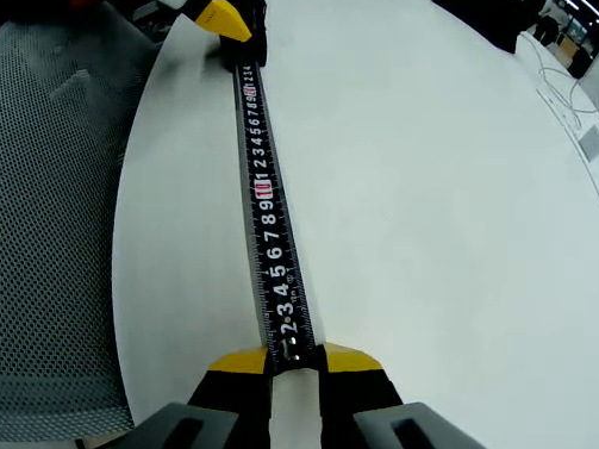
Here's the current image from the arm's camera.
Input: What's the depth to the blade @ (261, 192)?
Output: 15.3 cm
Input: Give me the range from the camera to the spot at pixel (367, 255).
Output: 14.6 cm
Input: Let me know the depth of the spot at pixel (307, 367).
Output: 10.9 cm
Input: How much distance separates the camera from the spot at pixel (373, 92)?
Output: 19.9 cm
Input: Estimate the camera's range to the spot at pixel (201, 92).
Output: 20.3 cm
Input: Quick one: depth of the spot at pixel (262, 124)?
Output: 17.5 cm
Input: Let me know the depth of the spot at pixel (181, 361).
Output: 12.3 cm
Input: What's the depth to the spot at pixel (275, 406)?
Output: 11.5 cm
